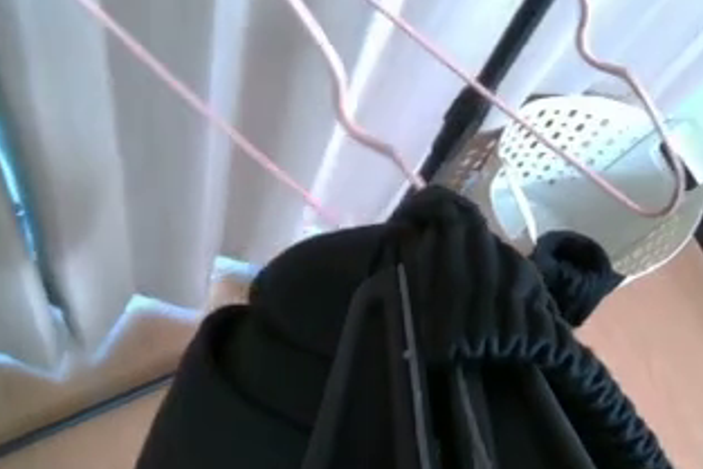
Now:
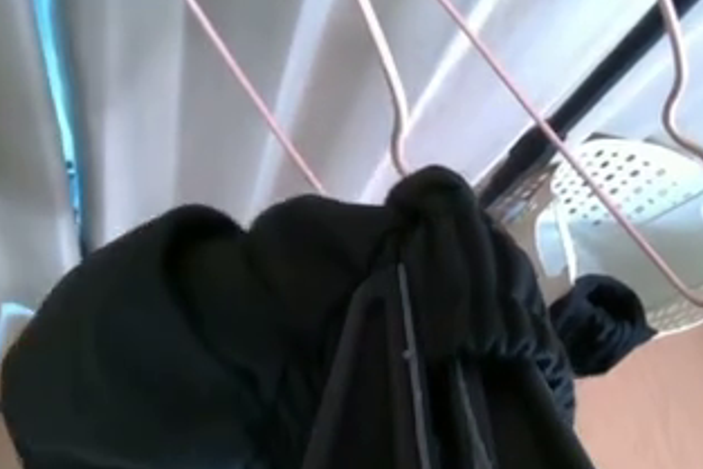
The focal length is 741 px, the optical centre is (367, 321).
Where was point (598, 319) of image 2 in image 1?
[565, 274]
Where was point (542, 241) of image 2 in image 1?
[499, 207]
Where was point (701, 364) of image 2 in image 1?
[675, 304]
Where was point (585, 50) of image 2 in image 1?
[506, 11]
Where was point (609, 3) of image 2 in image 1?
out of view
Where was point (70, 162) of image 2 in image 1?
[18, 204]
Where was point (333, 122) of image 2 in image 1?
[272, 120]
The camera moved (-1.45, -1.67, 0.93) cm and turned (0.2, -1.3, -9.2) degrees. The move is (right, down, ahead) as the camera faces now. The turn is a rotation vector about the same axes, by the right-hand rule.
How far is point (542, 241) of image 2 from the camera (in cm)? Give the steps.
Match in image 1: (499, 207)
Lens distortion: small
Without the rotation = (499, 207) rotated by (-0.2, 1.3, 9.2) degrees = (533, 233)
Shift in x = 533 - 542 = -9 px, too small to triangulate
Depth by eye ~ 124.1 cm
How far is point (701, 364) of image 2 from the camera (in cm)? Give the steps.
Match in image 1: (675, 304)
Lens distortion: small
Without the rotation = (675, 304) rotated by (-0.2, 1.3, 9.2) degrees = (693, 358)
Shift in x = 693 - 701 = -8 px, too small to triangulate
Depth by eye ~ 166.3 cm
